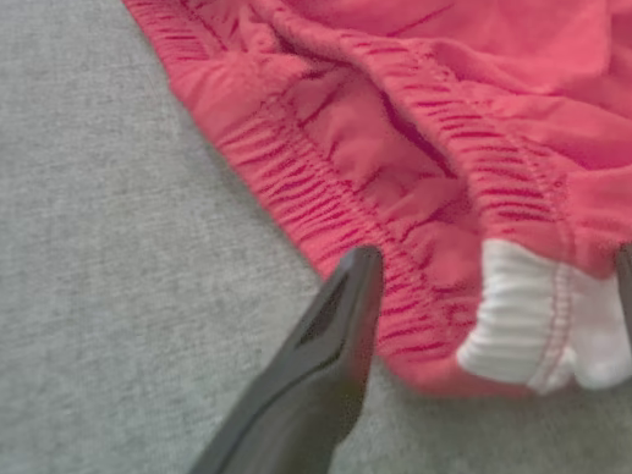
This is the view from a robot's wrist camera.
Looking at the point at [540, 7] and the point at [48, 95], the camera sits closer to the point at [540, 7].
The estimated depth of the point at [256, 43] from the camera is 15.1 cm.
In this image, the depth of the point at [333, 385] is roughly 8.2 cm.
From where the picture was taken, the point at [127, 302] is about 13.1 cm away.
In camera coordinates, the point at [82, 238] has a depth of 14.2 cm.
